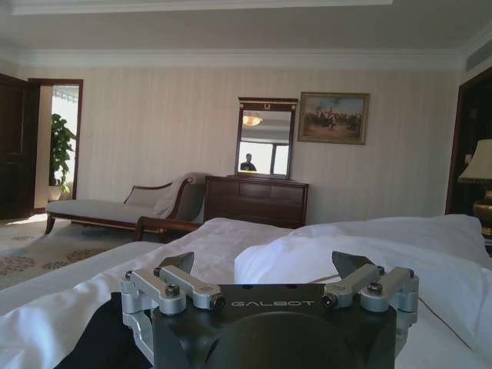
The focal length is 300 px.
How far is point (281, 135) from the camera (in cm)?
370.4
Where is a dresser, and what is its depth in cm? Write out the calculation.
Location: (257, 200)
Endpoints: (205, 196), (306, 205)
Size in pixels = √((306 - 205)² + (205 - 196)²) = 101 px
Physical size ≈ 113.1 cm
Depth = focal length × physical size / size in pixels = 300 × 113.1 / 101 = 335.9 cm
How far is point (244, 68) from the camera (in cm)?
381.0
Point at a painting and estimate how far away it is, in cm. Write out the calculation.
Location: (334, 118)
Endpoints: (300, 115), (367, 119)
Size in pixels = √((367 - 300)² + (119 - 115)²) = 67 px
Physical size ≈ 77.7 cm
Depth = focal length × physical size / size in pixels = 300 × 77.7 / 67 = 347.9 cm
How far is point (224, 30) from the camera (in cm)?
327.7
